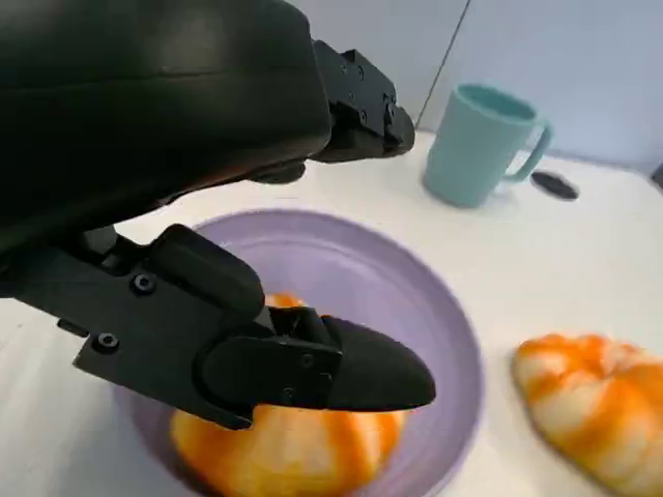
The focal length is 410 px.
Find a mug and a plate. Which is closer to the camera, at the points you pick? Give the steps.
Mug: pixel (487, 124), depth ≈ 32.1 cm
Plate: pixel (357, 276), depth ≈ 26.8 cm
Comparison: 26.8 < 32.1
Closer: plate
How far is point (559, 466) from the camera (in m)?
0.213
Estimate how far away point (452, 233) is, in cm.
34.2
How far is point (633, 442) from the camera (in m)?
0.191
